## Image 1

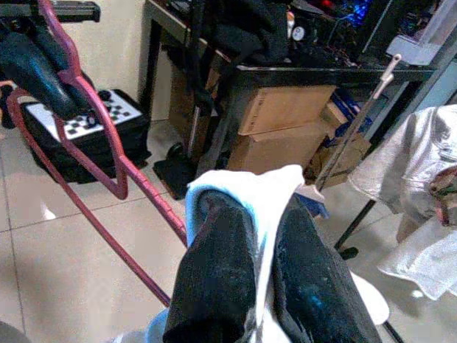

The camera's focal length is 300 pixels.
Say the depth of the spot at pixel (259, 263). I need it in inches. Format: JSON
{"answer_in": 2.7}

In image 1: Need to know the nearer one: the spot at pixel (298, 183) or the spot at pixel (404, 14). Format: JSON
{"answer": "spot at pixel (298, 183)"}

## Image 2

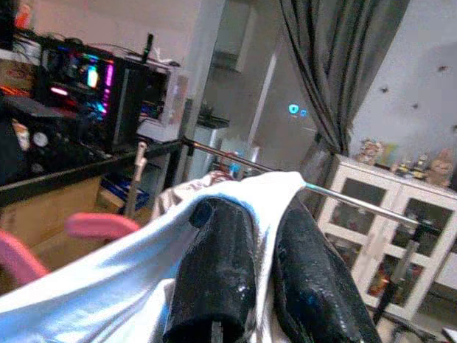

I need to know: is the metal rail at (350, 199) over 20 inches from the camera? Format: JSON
{"answer": true}

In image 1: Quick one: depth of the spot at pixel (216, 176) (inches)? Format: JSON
{"answer_in": 3.5}

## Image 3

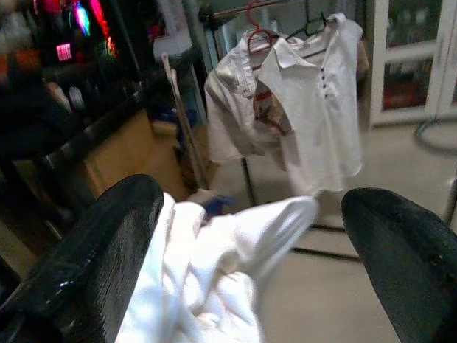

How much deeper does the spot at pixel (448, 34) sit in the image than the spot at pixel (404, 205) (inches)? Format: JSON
{"answer_in": 48.6}

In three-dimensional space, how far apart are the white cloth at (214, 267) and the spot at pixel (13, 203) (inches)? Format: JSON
{"answer_in": 36.7}

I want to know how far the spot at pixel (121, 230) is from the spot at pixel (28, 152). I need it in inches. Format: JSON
{"answer_in": 36.9}

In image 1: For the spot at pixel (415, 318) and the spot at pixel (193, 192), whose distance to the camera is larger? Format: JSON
{"answer": "spot at pixel (415, 318)"}

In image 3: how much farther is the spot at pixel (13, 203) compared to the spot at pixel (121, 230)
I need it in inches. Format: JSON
{"answer_in": 32.7}

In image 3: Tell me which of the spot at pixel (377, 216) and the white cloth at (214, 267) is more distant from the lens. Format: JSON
{"answer": "white cloth at (214, 267)"}

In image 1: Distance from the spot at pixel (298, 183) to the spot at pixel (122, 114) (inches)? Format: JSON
{"answer_in": 54.6}

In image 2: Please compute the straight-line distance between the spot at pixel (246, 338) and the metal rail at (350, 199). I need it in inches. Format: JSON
{"answer_in": 34.3}

